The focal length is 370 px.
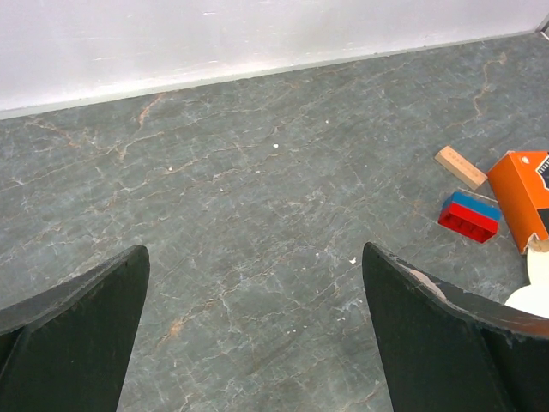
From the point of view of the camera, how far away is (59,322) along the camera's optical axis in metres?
0.080

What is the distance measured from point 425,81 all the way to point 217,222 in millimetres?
456

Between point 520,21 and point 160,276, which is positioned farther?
point 520,21

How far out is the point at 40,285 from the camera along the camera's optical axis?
16.40 inches

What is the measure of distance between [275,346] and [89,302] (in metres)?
0.350

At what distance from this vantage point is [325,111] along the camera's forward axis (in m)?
0.603

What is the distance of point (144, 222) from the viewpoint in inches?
18.54

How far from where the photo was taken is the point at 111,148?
523mm

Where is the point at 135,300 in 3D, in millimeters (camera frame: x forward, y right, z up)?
(129, -49, -34)

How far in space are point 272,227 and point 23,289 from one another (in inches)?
11.96

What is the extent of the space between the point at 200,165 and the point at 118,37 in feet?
0.715

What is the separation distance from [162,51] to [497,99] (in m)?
0.573

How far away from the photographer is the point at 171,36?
21.53 inches

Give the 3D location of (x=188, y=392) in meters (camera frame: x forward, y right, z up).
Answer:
(0.382, -0.090, -0.195)

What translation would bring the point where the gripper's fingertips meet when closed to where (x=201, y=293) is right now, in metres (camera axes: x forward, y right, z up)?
(0.285, -0.079, -0.084)

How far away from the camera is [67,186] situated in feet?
1.588

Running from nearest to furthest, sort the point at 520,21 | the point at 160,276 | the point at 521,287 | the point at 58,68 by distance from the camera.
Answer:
the point at 160,276, the point at 521,287, the point at 58,68, the point at 520,21

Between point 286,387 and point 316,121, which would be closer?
point 286,387

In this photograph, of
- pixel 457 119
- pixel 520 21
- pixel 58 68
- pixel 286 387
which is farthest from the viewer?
pixel 520 21

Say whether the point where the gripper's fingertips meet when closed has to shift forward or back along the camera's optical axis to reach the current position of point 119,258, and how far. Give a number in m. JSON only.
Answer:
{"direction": "back", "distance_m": 0.026}

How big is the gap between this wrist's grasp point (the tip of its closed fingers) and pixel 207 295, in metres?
0.306

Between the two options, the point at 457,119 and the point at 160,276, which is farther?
the point at 457,119

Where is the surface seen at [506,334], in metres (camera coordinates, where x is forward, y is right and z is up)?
(0.065, 0.040, -0.022)

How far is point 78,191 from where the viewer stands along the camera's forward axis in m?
0.482

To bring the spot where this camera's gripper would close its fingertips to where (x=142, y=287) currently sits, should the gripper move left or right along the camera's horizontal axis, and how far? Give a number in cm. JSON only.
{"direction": "left", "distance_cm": 4.2}

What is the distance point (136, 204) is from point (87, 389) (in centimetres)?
41.4

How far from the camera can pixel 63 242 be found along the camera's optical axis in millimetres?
446
